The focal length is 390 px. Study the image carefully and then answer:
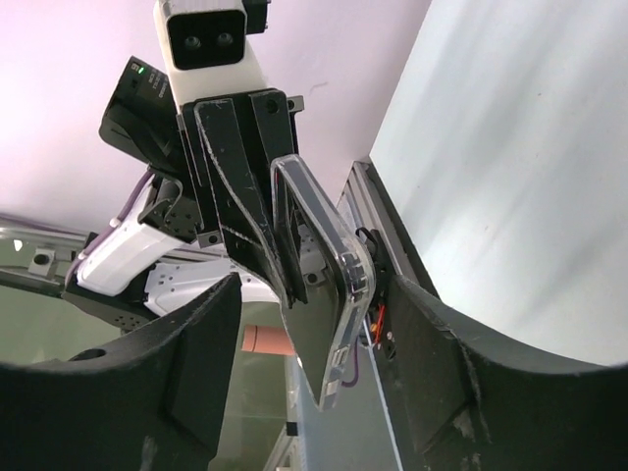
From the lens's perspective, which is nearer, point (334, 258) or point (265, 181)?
point (334, 258)

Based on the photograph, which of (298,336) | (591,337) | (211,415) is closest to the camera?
(211,415)

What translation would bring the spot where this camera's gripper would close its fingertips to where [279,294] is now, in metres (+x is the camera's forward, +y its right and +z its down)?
(0.059, -0.020, 0.014)

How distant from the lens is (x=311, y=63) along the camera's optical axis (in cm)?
64.6

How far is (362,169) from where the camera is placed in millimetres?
743

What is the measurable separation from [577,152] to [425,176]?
0.219m

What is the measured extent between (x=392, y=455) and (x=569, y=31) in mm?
460

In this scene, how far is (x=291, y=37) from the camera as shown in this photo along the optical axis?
24.35 inches

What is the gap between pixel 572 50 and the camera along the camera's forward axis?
30.3 cm

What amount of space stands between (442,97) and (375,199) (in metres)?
0.204

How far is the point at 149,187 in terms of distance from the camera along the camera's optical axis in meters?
0.382

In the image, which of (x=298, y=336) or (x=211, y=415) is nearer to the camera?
(x=211, y=415)

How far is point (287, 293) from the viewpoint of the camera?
19.8cm

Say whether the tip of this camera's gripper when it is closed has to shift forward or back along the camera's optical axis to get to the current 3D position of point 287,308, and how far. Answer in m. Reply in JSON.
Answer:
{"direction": "forward", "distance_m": 0.058}

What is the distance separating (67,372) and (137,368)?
0.013 m

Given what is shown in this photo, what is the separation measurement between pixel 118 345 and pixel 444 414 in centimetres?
7.4

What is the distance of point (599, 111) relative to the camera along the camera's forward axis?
270 millimetres

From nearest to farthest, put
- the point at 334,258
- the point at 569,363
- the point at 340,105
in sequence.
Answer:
1. the point at 569,363
2. the point at 334,258
3. the point at 340,105

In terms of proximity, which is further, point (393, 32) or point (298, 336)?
point (393, 32)

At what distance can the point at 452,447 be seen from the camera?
0.083 m

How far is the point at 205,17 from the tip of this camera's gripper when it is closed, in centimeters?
15.3

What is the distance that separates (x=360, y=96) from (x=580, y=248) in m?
0.509

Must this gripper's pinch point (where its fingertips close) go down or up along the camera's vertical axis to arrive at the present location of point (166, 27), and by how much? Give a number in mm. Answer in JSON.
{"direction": "up", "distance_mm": 125}

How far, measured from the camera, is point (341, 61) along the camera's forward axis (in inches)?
25.52

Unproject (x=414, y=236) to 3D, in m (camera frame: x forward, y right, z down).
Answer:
(0.496, 0.124, -0.001)

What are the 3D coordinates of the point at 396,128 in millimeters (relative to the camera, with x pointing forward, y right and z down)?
(603, 124, -173)

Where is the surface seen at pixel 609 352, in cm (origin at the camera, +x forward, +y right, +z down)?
(23.5, 18.1, 7.1)
